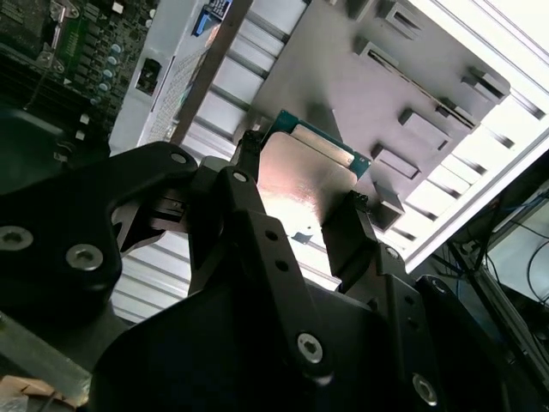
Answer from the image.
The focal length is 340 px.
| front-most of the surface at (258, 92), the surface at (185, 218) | The surface at (185, 218) |
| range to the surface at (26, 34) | 31.2 centimetres |
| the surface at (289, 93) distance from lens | 35.3 centimetres |
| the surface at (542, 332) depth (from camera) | 174.6 centimetres |
